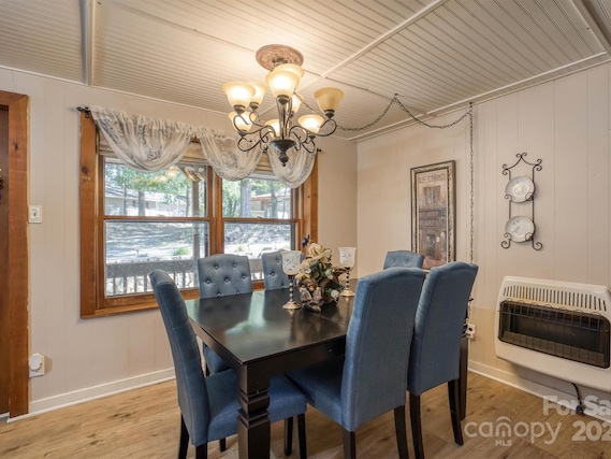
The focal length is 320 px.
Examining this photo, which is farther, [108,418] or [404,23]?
[108,418]

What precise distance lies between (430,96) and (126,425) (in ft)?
10.9

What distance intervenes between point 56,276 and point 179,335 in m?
1.67

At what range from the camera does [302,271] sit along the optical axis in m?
1.98

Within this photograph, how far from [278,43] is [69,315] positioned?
242 cm

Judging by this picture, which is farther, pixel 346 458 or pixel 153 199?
pixel 153 199

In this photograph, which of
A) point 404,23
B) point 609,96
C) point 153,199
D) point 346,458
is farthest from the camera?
point 153,199

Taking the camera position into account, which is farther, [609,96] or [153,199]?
[153,199]

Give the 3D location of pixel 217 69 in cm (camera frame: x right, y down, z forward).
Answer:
(-61, -112, 226)

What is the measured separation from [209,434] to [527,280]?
2384 mm

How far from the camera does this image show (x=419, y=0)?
1.57 meters

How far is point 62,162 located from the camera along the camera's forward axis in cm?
240

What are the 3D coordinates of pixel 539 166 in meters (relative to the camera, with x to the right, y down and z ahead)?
(1.78, -0.48, 2.43)

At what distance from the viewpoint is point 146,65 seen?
220cm

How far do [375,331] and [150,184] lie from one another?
2.33 meters

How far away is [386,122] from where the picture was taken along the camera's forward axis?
334 centimetres

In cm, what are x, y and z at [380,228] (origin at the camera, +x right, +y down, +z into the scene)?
(88, -1, 375)

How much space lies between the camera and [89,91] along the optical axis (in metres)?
2.49

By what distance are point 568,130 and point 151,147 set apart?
3.15 m

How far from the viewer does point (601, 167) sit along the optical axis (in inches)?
84.3

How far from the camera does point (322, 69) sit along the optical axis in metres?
2.25

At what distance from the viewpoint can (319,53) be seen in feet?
6.71

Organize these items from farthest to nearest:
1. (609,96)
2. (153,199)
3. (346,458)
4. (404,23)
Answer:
(153,199), (609,96), (404,23), (346,458)
